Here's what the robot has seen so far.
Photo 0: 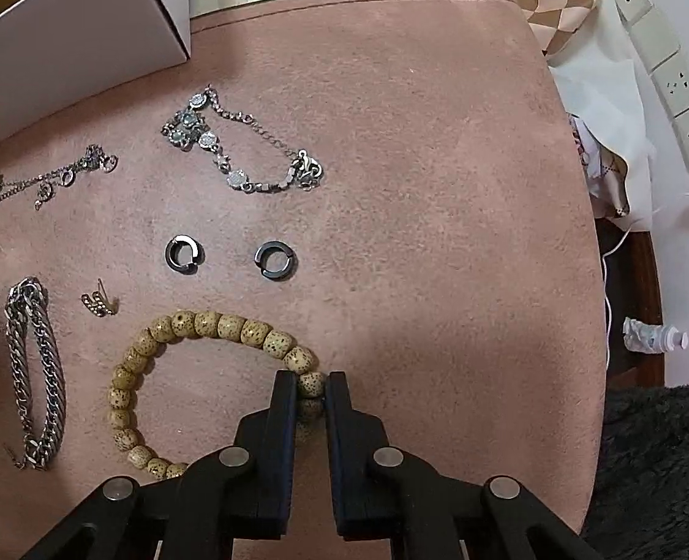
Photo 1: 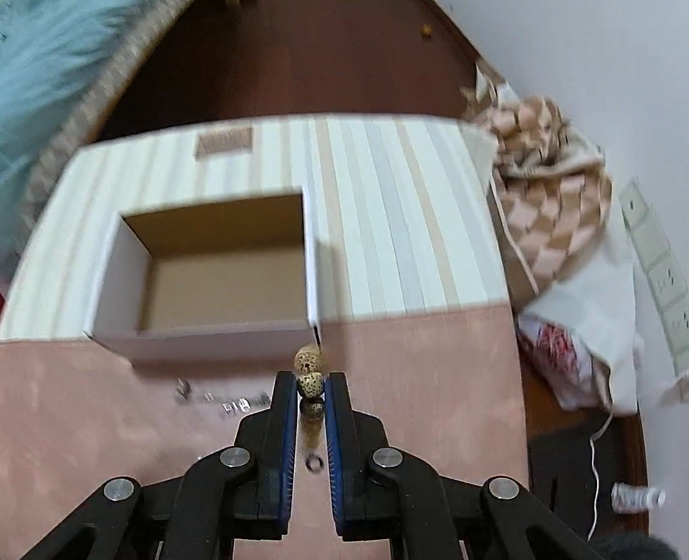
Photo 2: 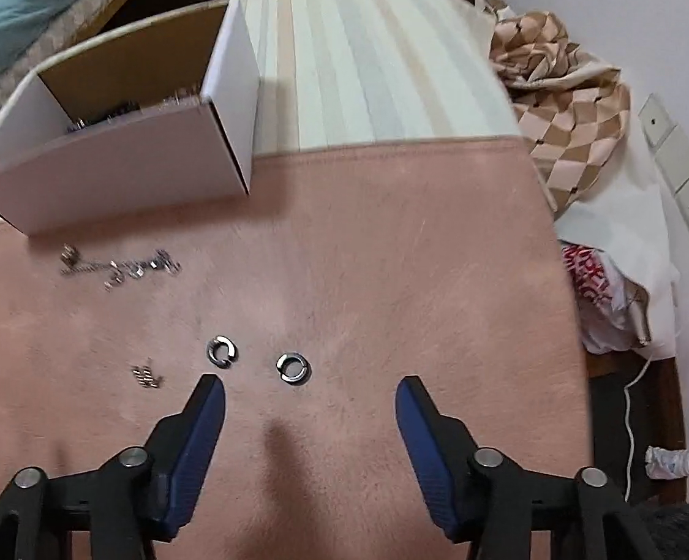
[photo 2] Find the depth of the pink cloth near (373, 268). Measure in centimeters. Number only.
18.1
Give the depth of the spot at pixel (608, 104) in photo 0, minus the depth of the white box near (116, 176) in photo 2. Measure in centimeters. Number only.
24.1
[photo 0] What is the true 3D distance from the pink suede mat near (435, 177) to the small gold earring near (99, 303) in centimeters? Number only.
14.0
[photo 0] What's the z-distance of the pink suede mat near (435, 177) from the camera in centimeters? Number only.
13.7
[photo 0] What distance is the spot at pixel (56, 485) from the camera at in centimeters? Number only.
11.8
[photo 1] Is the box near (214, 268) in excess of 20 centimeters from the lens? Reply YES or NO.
YES
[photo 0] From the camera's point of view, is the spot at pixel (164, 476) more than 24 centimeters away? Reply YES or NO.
NO
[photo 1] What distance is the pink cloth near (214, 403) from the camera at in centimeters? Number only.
28.7
